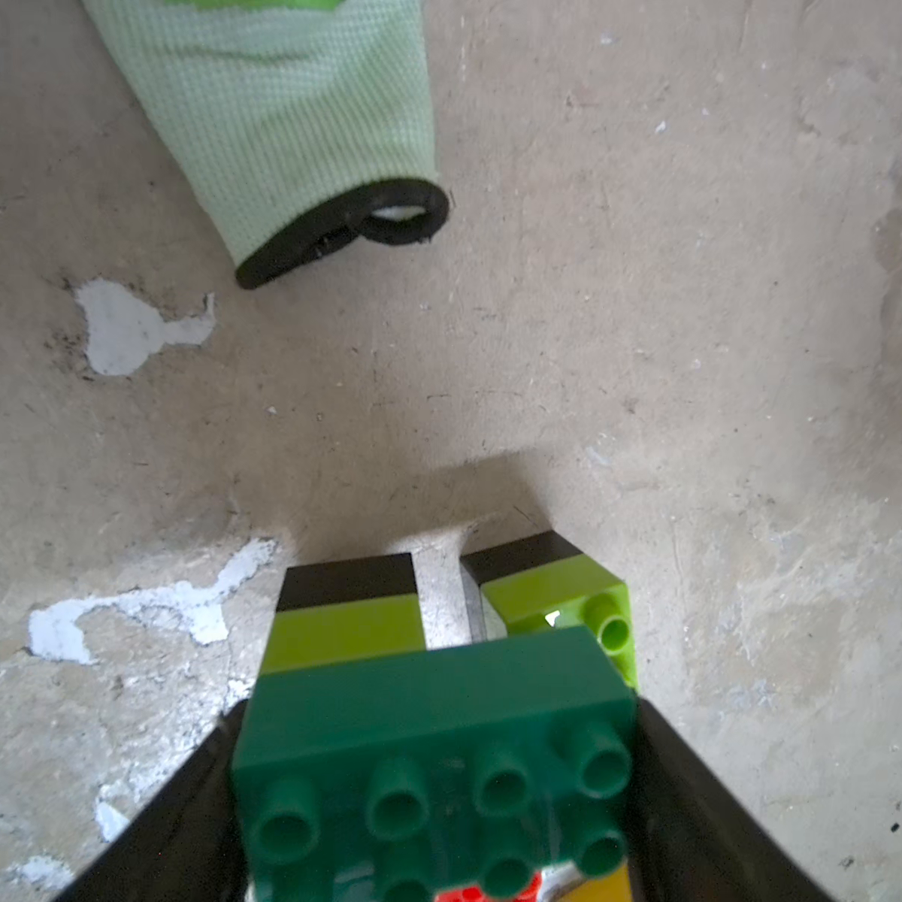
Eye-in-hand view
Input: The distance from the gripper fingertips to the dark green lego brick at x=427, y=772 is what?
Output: Approximately 1.9cm.
